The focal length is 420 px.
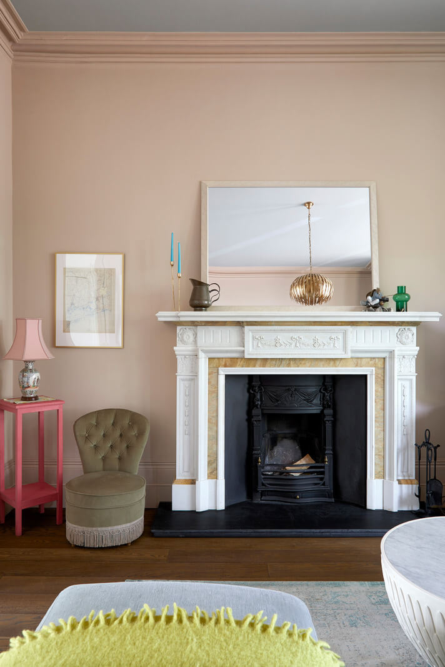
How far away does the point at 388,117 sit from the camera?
10.8ft

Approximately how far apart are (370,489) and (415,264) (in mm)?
1747

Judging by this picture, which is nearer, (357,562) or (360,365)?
(357,562)

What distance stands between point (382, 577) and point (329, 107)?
3.24m

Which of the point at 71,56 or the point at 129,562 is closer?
the point at 129,562

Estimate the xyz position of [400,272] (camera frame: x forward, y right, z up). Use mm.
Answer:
(3309, 1391, 474)

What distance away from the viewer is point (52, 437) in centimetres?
333

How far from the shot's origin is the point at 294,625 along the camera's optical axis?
1.01 m

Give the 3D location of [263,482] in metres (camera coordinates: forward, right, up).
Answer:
(3.19, 0.31, -1.13)

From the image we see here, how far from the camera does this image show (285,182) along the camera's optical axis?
10.7 feet

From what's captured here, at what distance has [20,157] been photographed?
130 inches

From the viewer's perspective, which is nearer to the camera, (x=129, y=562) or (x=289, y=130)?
(x=129, y=562)

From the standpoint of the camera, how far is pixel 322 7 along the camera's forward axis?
9.62 feet

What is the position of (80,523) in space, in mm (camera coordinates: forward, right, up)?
(2588, -870, -1163)

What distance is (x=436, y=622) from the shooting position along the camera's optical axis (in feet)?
4.10

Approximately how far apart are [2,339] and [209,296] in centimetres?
159

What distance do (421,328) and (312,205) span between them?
4.20 ft

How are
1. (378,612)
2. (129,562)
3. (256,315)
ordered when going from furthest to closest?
(256,315) > (129,562) > (378,612)

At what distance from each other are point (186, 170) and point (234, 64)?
2.96ft

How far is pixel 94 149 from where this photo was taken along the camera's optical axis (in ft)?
10.8

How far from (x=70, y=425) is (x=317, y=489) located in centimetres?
196

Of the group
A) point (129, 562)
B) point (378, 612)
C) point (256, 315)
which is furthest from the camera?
point (256, 315)

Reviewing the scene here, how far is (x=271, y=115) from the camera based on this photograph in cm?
329
